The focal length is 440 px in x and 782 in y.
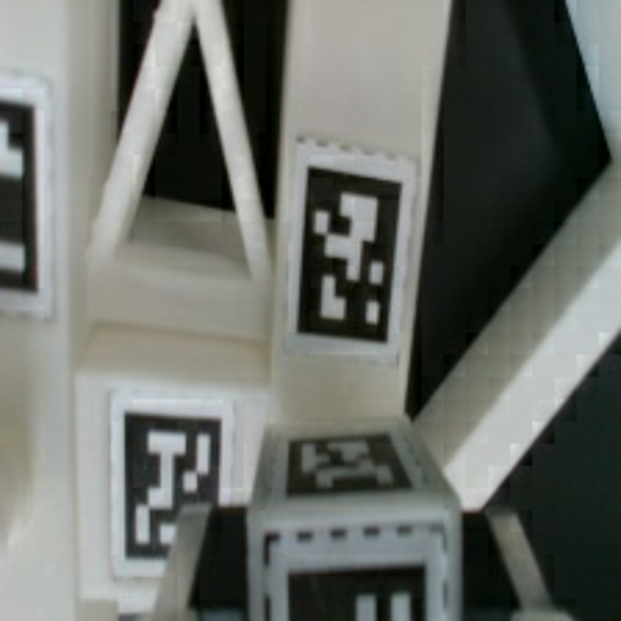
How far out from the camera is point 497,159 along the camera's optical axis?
19.2 cm

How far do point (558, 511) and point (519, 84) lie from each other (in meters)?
0.128

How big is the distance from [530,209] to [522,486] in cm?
8.1

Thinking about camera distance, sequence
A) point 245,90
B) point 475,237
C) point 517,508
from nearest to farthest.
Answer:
point 245,90 < point 475,237 < point 517,508

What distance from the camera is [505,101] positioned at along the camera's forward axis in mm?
188

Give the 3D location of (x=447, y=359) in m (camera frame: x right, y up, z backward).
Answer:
(0.063, -0.014, -0.208)

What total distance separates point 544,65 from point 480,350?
74mm

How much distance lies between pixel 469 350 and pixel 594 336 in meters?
0.050

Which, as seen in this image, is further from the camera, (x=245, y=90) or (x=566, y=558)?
(x=566, y=558)

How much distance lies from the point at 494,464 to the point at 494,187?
0.223 feet

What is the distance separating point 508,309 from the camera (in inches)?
7.98

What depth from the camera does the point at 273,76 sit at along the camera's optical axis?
0.176m

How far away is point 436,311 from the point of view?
203mm

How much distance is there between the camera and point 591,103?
192 mm

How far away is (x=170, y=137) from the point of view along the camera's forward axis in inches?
6.94

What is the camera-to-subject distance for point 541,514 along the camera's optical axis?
0.229m

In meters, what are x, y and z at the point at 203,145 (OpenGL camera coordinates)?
(-0.045, 0.037, -0.178)

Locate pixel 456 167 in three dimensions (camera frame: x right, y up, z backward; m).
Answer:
(0.061, 0.034, -0.191)

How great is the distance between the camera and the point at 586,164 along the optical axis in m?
0.197

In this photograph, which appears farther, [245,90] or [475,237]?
[475,237]

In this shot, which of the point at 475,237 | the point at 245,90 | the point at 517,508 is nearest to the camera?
the point at 245,90

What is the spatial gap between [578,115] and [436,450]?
0.339 ft
